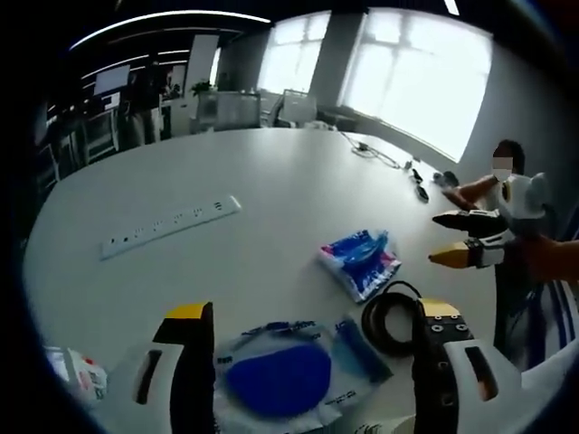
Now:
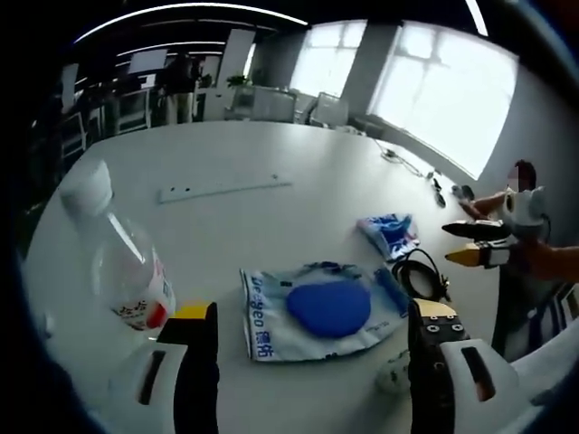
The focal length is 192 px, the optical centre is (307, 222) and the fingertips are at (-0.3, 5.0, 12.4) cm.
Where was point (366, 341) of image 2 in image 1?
[326, 417]
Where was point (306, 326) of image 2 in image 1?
[250, 408]
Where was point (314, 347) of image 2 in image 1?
[262, 429]
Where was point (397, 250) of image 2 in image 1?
[370, 282]
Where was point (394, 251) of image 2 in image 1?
[367, 286]
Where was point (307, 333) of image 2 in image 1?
[252, 415]
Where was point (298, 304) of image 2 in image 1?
[240, 384]
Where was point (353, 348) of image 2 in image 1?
[309, 427]
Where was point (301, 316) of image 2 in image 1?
[243, 399]
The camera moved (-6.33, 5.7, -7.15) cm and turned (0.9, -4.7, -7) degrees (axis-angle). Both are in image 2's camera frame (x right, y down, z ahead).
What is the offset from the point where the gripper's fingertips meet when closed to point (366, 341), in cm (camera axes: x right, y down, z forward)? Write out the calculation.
Same point in image 1: (326, 417)
Lens distortion: too large to triangulate
Estimated depth ≈ 17.9 cm
Right of the camera ≈ 6.7 cm
Down from the camera ≈ 13.3 cm
From the fingertips = (right, down, depth) − fingertips = (6.7, 13.3, 17.9) − (-0.3, 5.0, 12.4) = (7.0, 8.3, 5.5) cm
Between the fingers? no
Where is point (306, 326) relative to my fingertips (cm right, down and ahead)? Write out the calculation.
Same point in image 1: (250, 408)
Lens distortion: too large to triangulate
Estimated depth ≈ 18.3 cm
Right of the camera ≈ -0.1 cm
Down from the camera ≈ 11.1 cm
From the fingertips = (right, down, depth) − fingertips = (-0.1, 11.1, 18.3) − (-0.3, 5.0, 12.4) = (0.2, 6.1, 5.9) cm
Between the fingers? no
